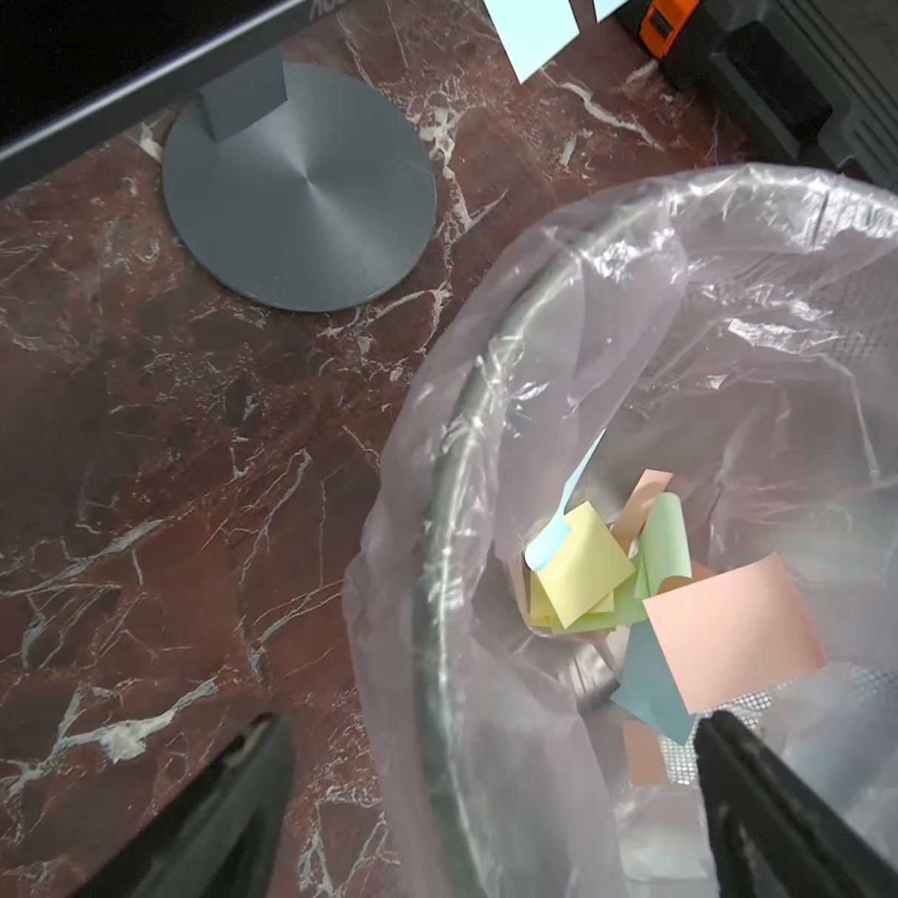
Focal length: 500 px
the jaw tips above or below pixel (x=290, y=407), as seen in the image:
below
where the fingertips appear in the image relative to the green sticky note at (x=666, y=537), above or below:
below
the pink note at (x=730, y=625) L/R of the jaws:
right
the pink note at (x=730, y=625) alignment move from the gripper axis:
right: 123 millimeters; down: 107 millimeters
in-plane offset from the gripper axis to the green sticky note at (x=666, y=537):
right: 100 millimeters; down: 87 millimeters
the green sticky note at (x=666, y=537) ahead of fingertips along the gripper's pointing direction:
174 millimeters
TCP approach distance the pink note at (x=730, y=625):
130 millimeters
